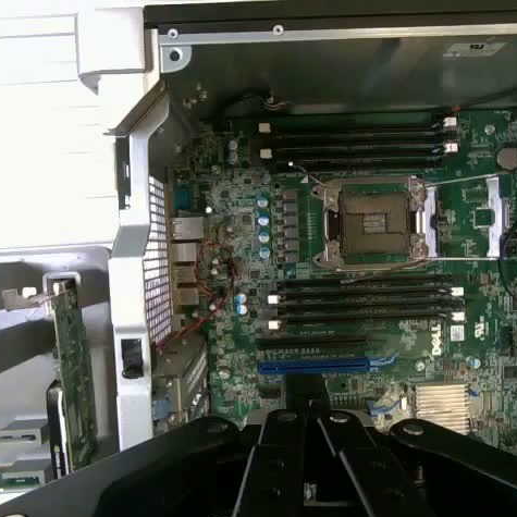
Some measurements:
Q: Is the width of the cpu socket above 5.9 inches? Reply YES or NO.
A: NO
